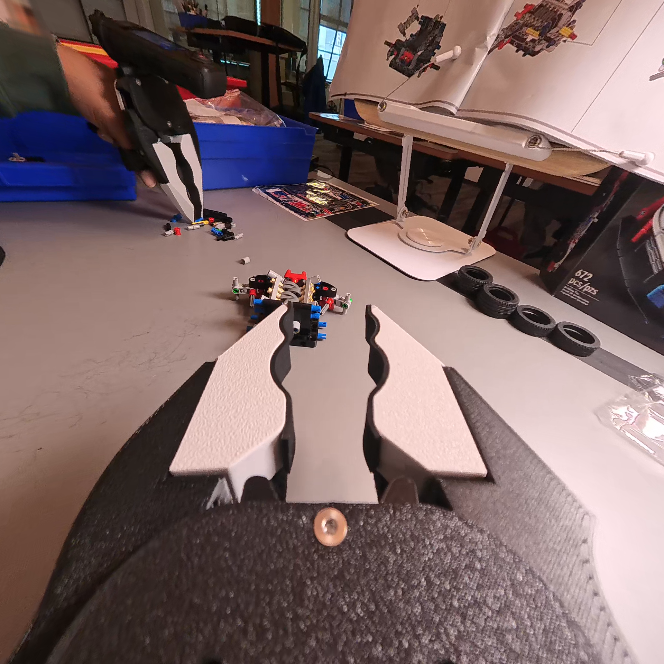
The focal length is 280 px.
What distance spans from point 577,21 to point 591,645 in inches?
16.62

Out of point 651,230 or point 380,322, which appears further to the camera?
point 651,230

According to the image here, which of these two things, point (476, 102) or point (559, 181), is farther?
point (559, 181)

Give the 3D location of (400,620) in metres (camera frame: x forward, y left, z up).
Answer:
(0.040, -0.010, -0.041)

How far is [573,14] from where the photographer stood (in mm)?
248

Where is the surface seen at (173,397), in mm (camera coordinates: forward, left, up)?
(80, 45, -19)

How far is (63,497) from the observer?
14.7 cm

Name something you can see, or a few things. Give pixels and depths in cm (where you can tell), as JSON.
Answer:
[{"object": "sticker sheet", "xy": [316, 199], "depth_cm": 55.2}, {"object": "plastic bag", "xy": [639, 413], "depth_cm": 23.7}, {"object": "white stand", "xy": [420, 248], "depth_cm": 43.0}, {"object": "instruction booklet", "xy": [503, 54], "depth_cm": 28.5}, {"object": "partly built lego assembly", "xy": [291, 294]}]

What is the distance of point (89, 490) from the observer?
0.15 meters

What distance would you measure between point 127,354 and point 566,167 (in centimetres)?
44.2

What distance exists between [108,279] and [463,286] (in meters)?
0.40

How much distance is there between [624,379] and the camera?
0.28 m

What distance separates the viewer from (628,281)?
32.2 centimetres

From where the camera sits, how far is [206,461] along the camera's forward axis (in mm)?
64

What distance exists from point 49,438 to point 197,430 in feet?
0.56

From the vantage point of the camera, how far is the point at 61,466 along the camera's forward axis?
0.16m

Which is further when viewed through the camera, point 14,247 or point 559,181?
point 559,181

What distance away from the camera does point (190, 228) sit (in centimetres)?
38.4
